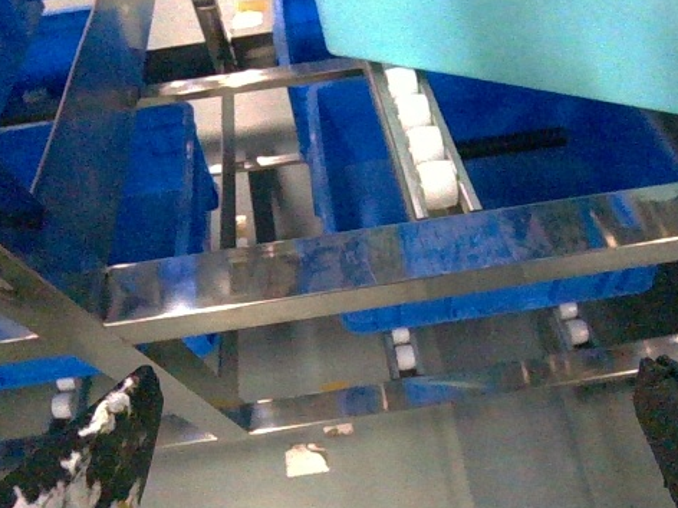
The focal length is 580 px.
Question: For the bin at [558, 10] and the spot at pixel [417, 494], which is farther from the camera?
Answer: Probably the spot at pixel [417, 494].

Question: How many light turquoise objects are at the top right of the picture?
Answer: There is one light turquoise object at the top right.

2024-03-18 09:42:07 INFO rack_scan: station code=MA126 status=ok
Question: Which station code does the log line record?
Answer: MA126

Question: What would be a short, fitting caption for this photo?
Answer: Blue bins on a metal roller rack

Question: What margin of depth does the spot at pixel [316, 376] have over the spot at pixel [510, 9]?
Answer: The spot at pixel [316, 376] is 529 millimetres farther back.

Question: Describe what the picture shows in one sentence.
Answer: A shiny metal rack with white rollers holds blue plastic containers, with a light turquoise surface at the top and dark gripper fingers at the lower corners.

